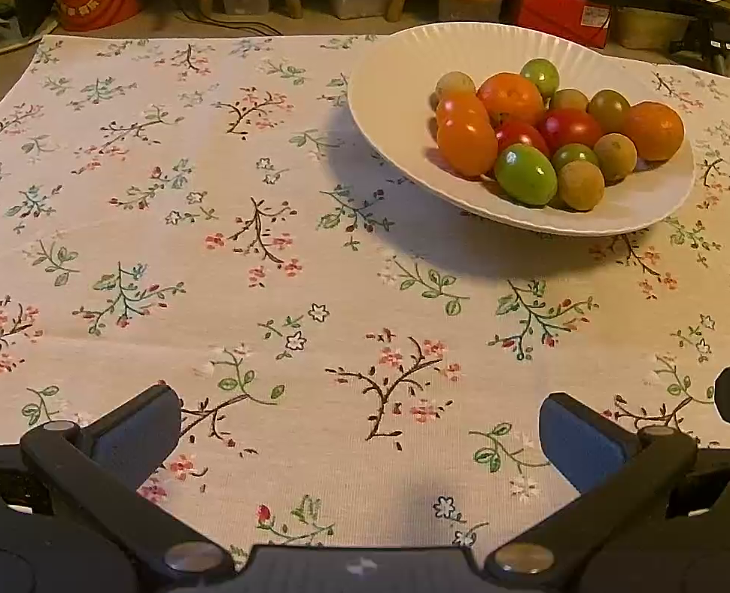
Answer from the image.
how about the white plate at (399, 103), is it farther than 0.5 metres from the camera No.
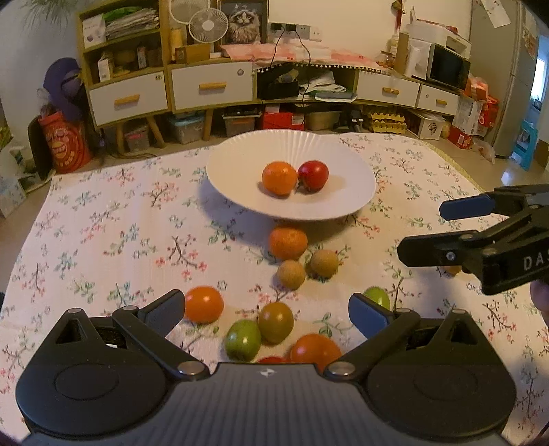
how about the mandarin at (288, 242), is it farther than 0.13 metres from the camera Yes.
